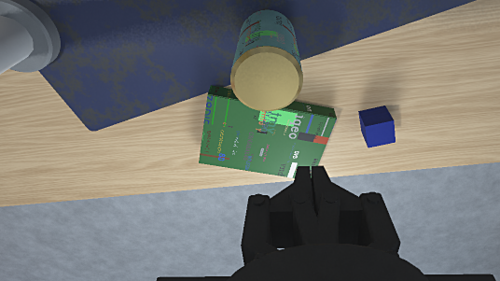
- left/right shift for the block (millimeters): right: 117
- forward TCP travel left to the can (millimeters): 154
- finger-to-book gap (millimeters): 301
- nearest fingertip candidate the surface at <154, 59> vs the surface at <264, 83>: surface at <264, 83>
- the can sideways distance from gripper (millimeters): left: 23
